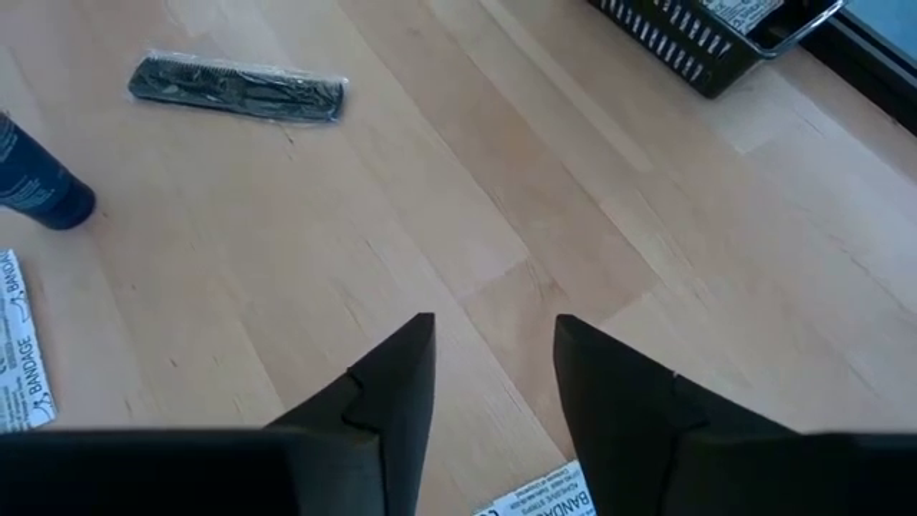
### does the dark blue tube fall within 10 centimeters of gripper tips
no

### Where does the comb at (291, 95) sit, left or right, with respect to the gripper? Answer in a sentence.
In this image, the comb sits on the gripper's left.

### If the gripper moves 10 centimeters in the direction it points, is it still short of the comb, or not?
yes

